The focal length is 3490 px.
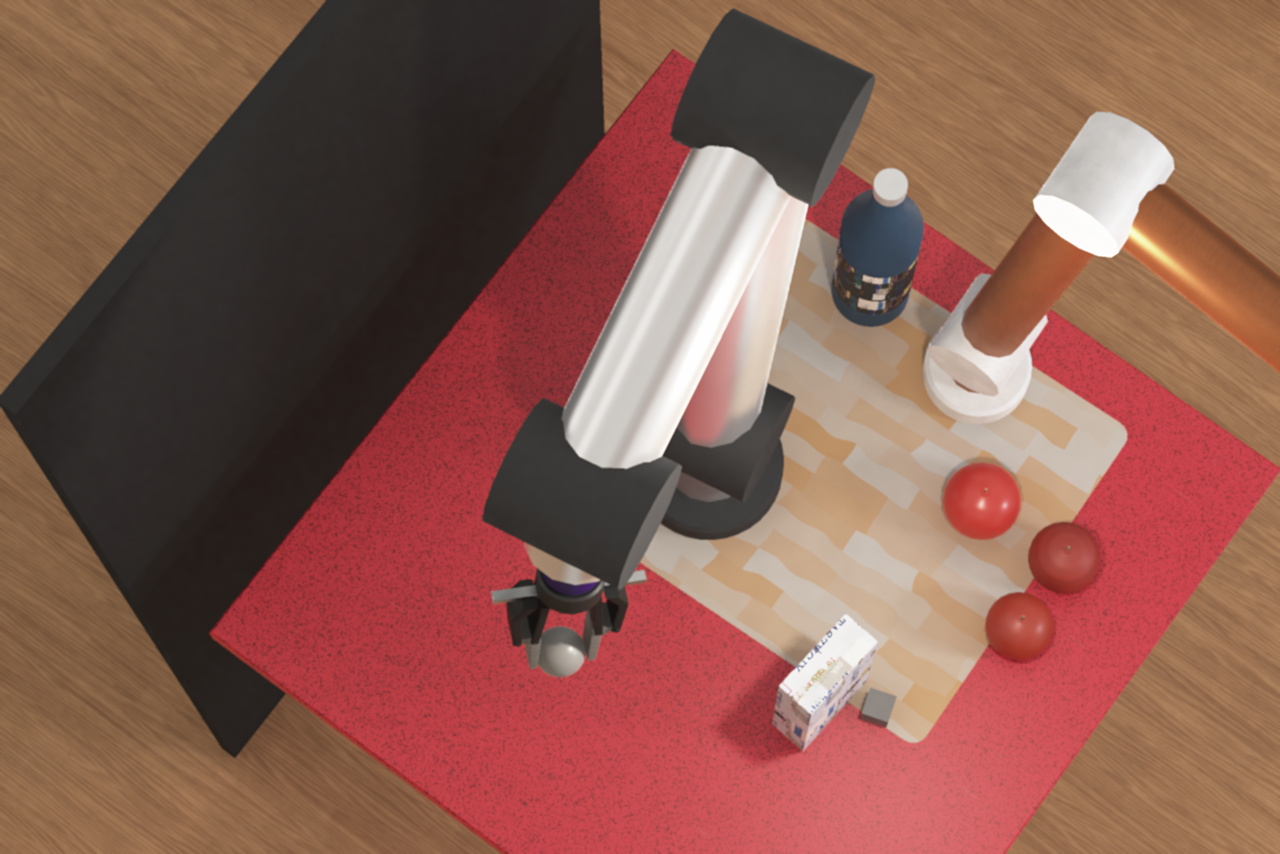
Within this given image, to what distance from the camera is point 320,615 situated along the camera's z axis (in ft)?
10.810

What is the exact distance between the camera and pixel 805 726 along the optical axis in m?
3.149

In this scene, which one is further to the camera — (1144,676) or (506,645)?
(1144,676)

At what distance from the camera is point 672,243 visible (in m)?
2.604

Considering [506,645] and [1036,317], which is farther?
[506,645]

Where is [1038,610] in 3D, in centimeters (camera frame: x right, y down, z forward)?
(37.0, 17.0, 323.7)

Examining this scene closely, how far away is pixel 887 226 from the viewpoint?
3.149 meters

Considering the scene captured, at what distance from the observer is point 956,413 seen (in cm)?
332.0

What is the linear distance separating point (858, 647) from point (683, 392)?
0.539 meters

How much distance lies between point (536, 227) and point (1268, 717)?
130.6cm

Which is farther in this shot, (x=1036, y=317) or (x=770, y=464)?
(x=770, y=464)

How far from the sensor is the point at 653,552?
330.9 centimetres

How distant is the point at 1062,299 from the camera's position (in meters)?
4.362

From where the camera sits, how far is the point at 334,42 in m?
2.870

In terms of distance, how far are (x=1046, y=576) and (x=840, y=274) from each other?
0.342m

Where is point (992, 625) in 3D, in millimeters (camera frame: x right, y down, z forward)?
(327, 184, 3242)

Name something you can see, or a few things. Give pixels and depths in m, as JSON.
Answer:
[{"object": "cube", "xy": [878, 707], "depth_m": 3.242}, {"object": "bottle", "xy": [877, 252], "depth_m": 3.177}]

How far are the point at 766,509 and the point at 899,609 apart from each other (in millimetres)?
157
